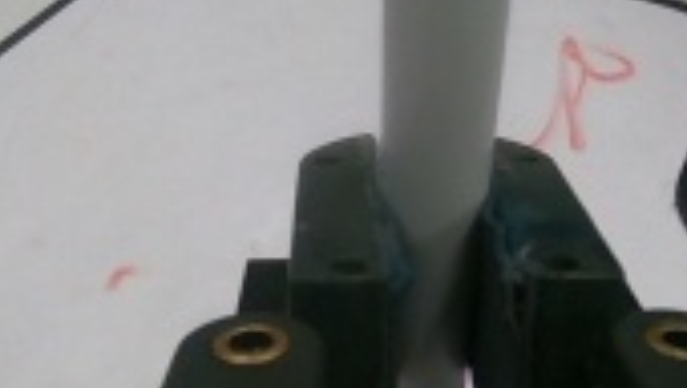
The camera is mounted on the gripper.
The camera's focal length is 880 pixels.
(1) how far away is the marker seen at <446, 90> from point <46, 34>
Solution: 165 mm
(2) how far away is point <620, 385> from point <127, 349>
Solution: 105 mm
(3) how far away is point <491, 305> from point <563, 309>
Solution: 12 mm
